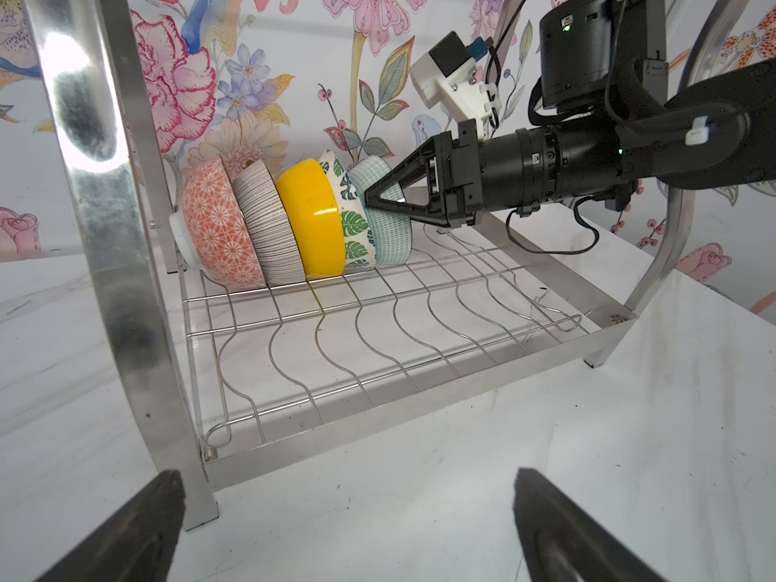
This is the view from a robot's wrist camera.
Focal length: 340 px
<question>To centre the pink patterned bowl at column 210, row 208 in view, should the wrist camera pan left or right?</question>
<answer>Left</answer>
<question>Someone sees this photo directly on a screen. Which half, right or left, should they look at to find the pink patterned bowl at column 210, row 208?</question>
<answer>Left</answer>
